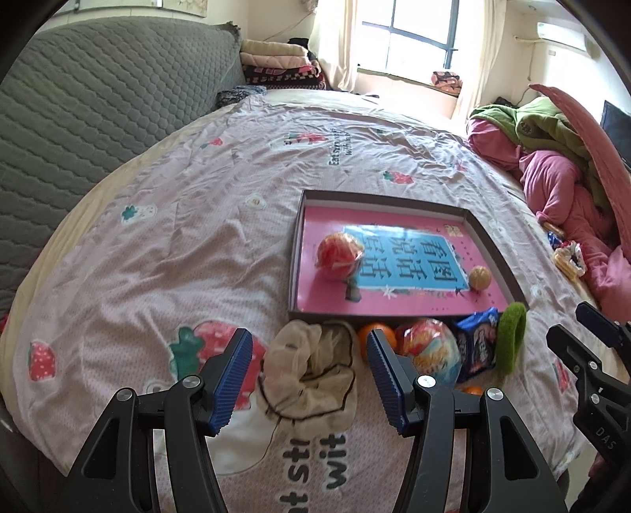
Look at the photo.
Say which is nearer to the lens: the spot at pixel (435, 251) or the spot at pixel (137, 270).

the spot at pixel (137, 270)

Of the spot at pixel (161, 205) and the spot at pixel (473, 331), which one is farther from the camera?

the spot at pixel (161, 205)

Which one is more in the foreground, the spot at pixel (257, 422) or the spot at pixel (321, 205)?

the spot at pixel (257, 422)

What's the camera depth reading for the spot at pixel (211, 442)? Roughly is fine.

0.15 metres

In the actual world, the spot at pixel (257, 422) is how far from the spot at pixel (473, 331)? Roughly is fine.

0.21 metres

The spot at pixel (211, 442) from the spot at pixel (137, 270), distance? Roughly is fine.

0.24 metres

